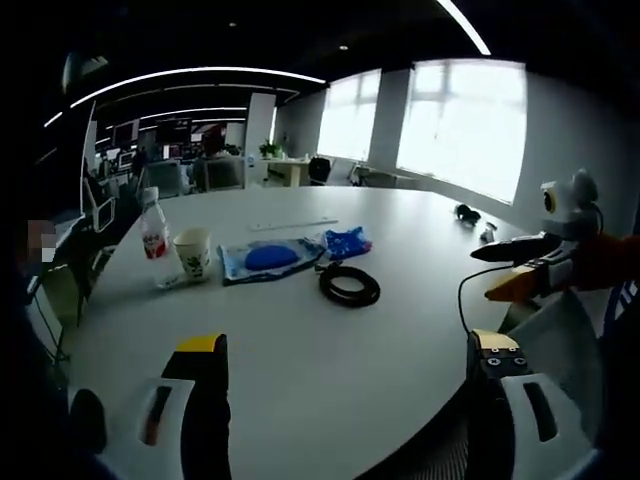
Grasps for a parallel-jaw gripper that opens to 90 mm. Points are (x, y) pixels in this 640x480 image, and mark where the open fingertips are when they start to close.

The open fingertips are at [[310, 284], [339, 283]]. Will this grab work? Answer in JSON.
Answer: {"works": true}

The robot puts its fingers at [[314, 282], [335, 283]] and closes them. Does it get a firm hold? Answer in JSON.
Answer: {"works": true}

